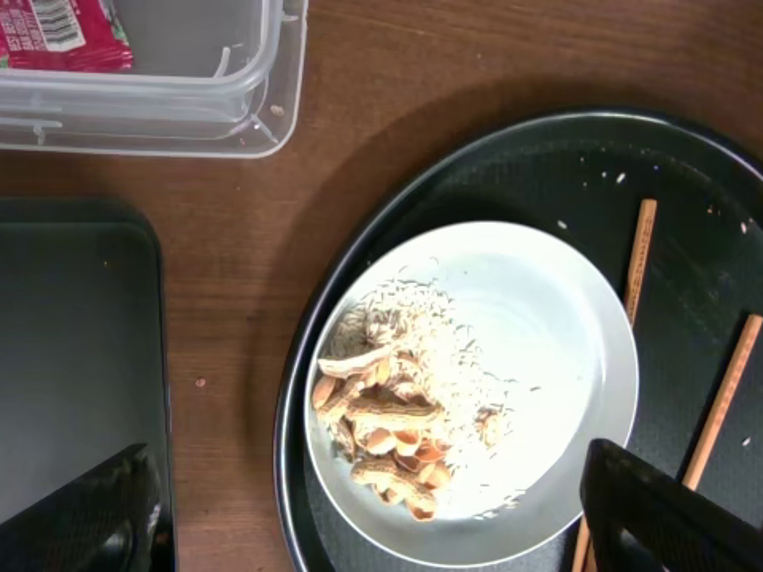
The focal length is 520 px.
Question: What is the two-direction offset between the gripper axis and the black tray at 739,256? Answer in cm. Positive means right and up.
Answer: [+22.8, -5.1]

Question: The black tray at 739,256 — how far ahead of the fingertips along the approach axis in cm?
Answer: 22.5

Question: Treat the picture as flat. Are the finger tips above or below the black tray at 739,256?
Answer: below

